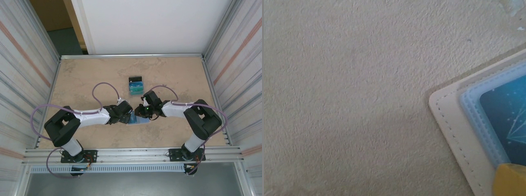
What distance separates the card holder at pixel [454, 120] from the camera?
About 4.2 inches from the camera.
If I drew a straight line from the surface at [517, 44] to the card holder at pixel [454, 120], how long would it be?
Straight line: 1.6 inches.
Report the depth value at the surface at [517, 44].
It's roughly 4.2 inches from the lens.
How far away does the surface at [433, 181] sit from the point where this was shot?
The surface at [433, 181] sits about 4.2 inches away.
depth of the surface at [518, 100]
4.0 inches.
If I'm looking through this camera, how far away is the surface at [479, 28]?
Roughly 4.3 inches.
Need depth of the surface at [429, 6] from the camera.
I'd say 4.3 inches.
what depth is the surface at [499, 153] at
That's 4.0 inches.
